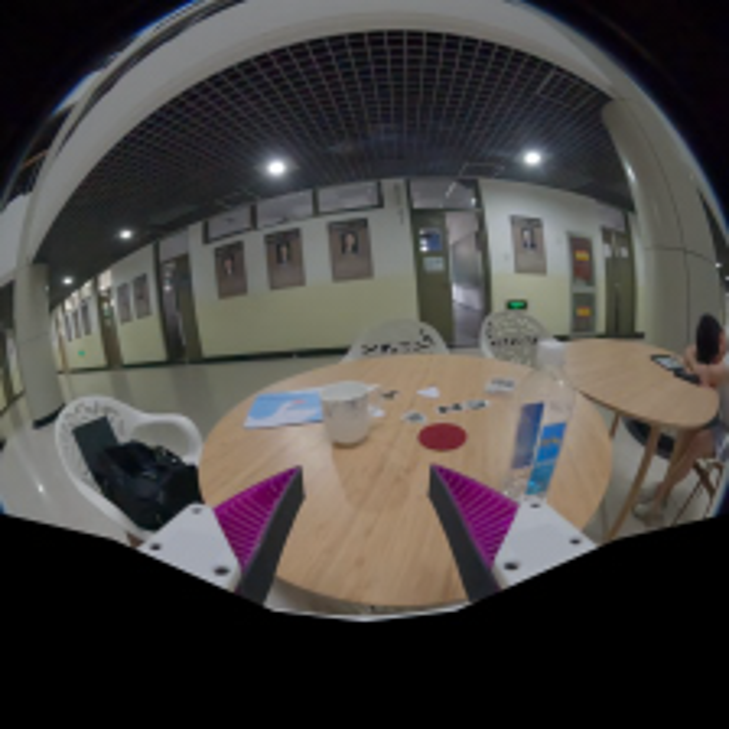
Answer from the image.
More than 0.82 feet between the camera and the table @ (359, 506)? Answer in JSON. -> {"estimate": true}
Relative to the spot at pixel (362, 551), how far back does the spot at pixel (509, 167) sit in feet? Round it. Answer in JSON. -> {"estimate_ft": 8}
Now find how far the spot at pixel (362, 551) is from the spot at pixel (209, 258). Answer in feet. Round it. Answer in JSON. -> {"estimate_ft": 15}
